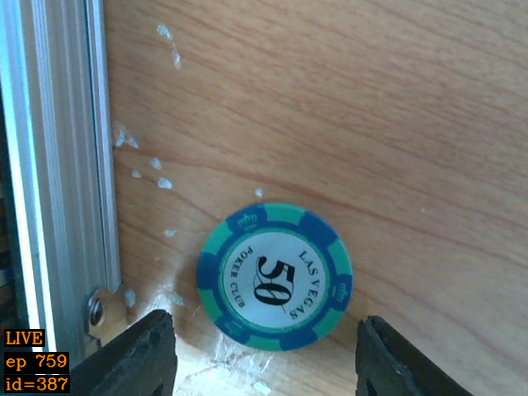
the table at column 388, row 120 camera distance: 8.8 centimetres
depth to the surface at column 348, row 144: 9.0 centimetres
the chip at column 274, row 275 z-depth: 9.5 centimetres
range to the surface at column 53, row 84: 6.6 centimetres
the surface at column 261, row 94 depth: 8.9 centimetres
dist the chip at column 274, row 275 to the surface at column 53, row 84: 6.4 centimetres
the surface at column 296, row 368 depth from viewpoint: 10.1 centimetres
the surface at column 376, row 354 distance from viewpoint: 7.9 centimetres
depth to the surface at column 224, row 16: 8.6 centimetres
